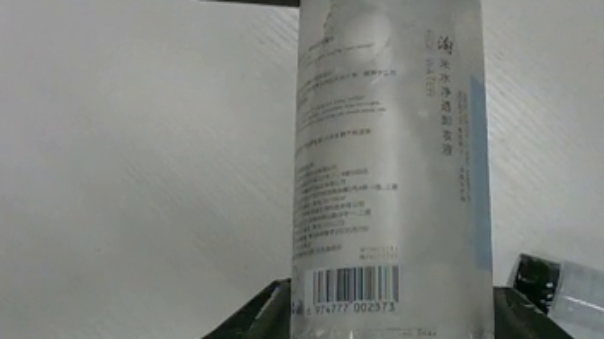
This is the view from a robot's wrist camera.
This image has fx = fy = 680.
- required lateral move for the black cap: right
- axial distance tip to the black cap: 99 mm
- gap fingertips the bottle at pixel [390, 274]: 31 mm
